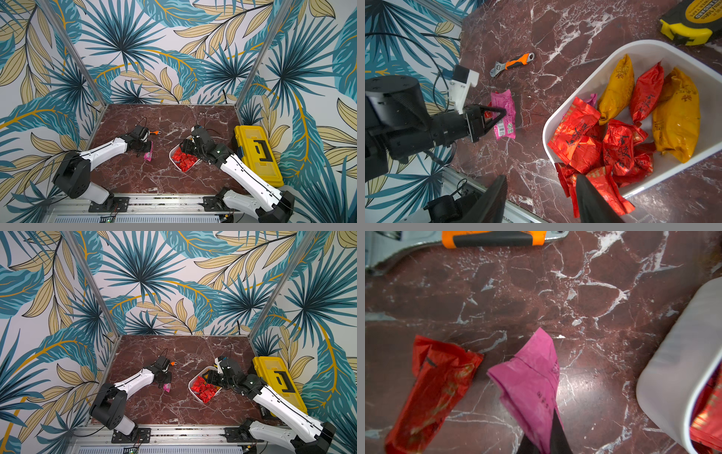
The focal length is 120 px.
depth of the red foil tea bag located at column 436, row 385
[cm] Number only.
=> 10.3
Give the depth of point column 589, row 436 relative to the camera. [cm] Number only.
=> 17.5
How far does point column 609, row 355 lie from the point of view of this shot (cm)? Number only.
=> 17.0
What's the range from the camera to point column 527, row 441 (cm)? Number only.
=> 6.2
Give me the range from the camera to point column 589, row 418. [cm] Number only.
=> 17.2
